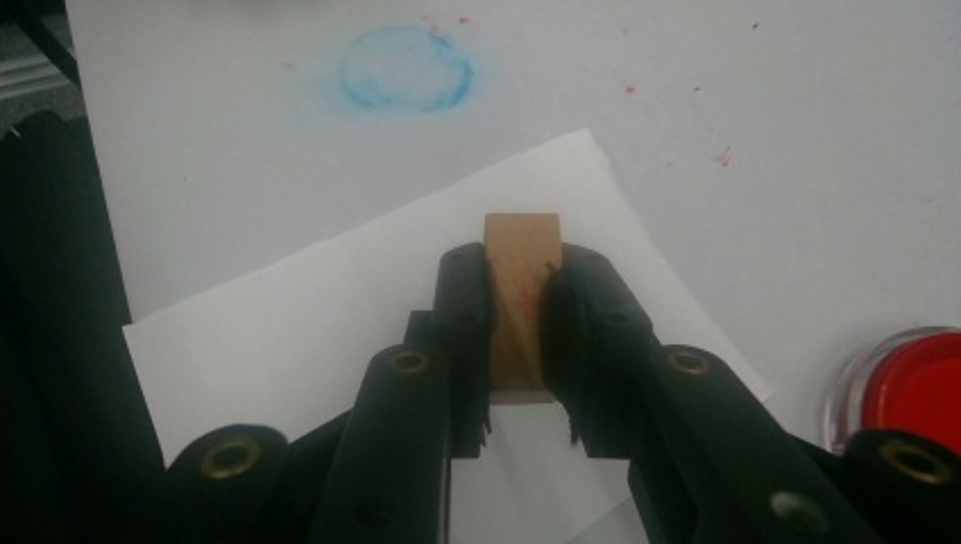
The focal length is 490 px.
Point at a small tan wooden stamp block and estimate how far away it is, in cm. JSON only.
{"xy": [522, 234], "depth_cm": 10.5}
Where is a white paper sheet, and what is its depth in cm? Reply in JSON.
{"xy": [252, 357], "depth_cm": 13.1}
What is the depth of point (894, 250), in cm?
16.6
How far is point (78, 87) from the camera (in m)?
0.172
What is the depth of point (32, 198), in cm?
14.4
